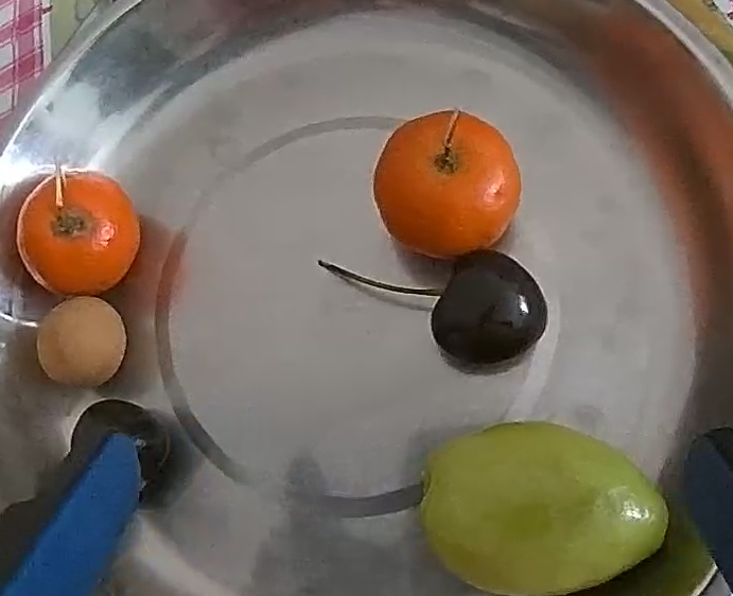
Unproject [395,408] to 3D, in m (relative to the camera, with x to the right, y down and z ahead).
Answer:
(0.007, 0.029, 0.167)

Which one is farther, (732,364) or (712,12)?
(712,12)

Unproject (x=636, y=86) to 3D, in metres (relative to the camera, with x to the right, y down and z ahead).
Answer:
(0.074, -0.057, 0.160)

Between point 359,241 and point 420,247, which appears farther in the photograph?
point 359,241

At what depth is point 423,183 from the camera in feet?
0.490

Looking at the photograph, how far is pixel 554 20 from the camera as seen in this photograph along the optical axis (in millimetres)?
171

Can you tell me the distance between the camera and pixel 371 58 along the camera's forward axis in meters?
0.194

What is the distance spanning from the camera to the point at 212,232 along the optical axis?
0.624 ft

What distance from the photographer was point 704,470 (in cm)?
9.4

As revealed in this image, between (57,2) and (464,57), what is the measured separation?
0.179 m

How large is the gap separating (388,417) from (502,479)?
0.046 m

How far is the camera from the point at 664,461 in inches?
5.66

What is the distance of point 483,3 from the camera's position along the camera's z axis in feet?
0.591

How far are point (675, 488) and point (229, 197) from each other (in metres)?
0.148

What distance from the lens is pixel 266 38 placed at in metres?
0.198

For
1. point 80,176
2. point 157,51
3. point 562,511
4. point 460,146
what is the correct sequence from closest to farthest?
point 562,511, point 460,146, point 80,176, point 157,51

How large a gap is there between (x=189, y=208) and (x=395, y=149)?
0.241 ft

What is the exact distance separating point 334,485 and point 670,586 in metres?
0.086

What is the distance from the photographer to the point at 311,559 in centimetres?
15.9

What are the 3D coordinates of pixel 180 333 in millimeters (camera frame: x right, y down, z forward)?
(-54, 11, 183)

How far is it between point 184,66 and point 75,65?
0.036 m

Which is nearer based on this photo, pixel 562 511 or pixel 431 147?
pixel 562 511

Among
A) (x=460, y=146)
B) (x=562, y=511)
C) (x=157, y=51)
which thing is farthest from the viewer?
(x=157, y=51)
